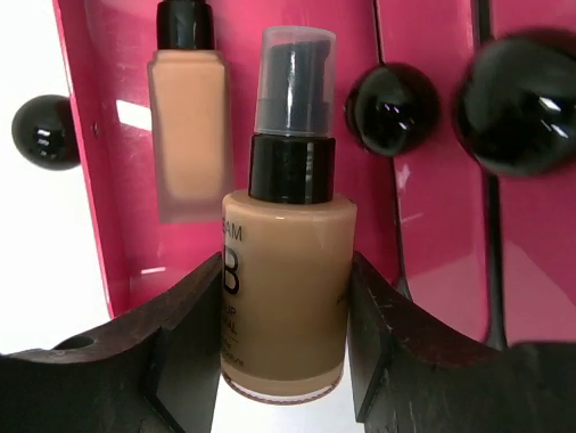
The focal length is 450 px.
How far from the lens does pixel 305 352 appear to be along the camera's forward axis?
0.376ft

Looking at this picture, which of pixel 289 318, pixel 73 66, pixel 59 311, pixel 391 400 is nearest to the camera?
pixel 391 400

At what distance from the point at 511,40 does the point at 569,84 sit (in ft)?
0.05

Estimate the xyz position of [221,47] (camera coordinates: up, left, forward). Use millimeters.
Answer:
(78, 31, 205)

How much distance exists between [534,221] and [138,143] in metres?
0.17

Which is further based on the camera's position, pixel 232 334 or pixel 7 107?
pixel 7 107

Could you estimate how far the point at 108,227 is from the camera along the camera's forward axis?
0.19m

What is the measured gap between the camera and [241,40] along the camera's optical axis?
206 millimetres

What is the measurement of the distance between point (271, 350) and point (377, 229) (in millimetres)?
125

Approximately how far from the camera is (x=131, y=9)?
0.638ft

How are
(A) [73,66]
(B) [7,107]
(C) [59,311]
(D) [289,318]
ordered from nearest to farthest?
(D) [289,318] < (A) [73,66] < (B) [7,107] < (C) [59,311]

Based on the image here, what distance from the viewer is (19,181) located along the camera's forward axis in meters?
0.20

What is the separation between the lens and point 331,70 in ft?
0.37

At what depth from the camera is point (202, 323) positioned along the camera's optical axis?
10.8 centimetres

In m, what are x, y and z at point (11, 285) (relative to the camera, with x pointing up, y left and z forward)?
(-0.032, 0.126, 0.208)

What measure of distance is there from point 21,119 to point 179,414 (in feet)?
0.44

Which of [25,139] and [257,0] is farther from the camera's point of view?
[257,0]

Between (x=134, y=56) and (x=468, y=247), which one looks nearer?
(x=468, y=247)

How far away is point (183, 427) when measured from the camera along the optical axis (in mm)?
94

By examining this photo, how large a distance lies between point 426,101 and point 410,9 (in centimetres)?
3.0

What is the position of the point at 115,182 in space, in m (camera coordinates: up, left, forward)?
(0.015, 0.078, 0.205)

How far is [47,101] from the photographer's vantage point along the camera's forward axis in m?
0.17

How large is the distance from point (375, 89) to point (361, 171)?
0.295 ft
